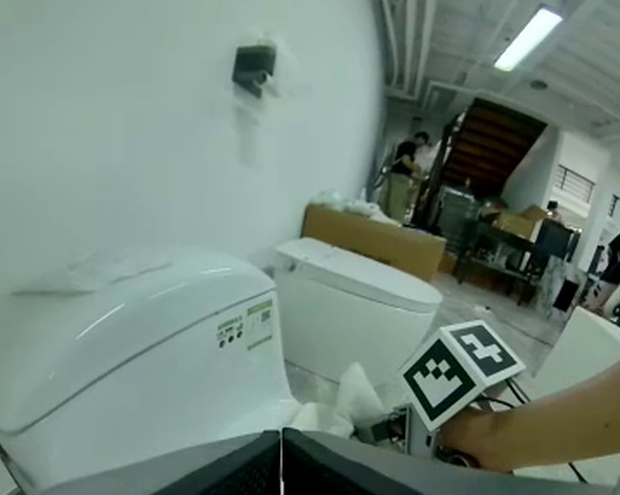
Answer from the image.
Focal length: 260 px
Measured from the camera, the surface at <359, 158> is 288 centimeters away.
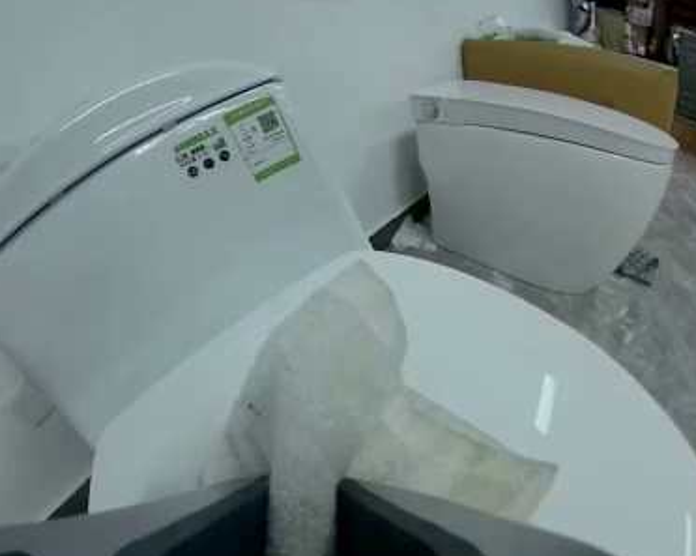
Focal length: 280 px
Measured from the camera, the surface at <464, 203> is 85 centimeters away.
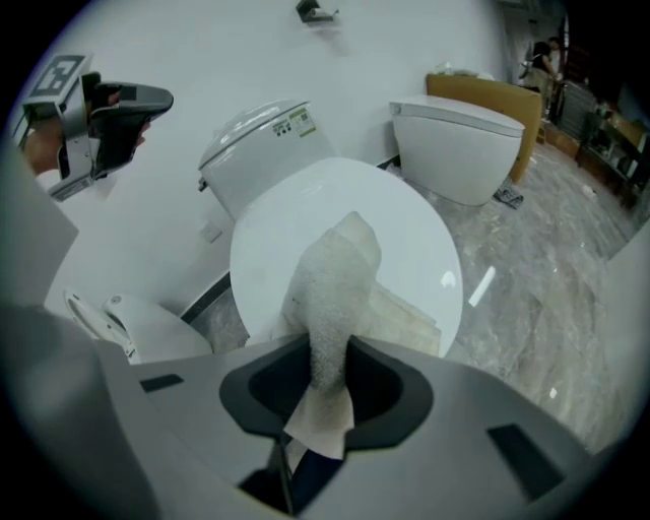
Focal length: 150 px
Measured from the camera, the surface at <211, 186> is 35 centimeters away.
